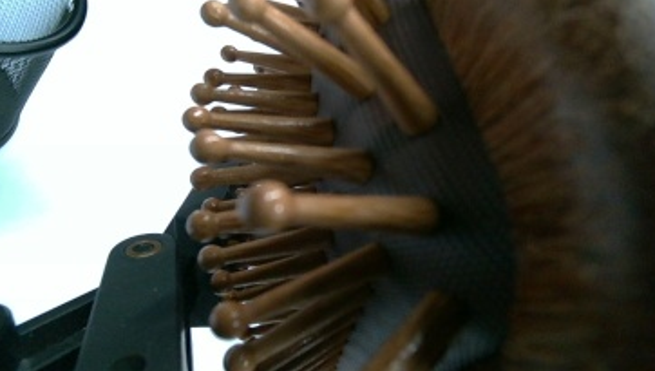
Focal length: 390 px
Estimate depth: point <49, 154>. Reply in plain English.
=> It's about 21.9 centimeters away.
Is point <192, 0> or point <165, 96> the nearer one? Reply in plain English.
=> The nearer one is point <165, 96>.
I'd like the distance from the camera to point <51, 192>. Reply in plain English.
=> 21.2 centimeters.
